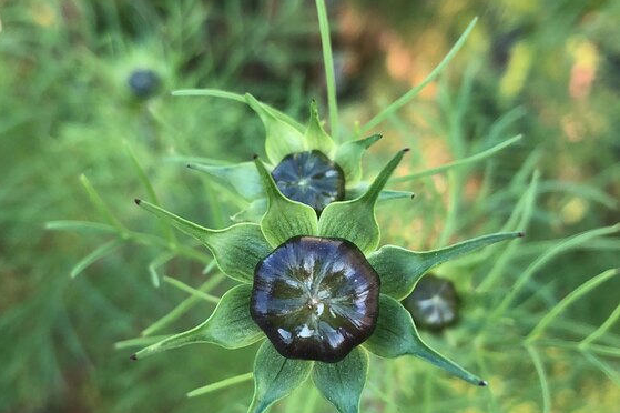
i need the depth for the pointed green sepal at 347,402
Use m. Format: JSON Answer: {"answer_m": 0.091}
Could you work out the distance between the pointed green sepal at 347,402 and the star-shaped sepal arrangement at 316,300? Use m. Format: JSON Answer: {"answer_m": 0.009}
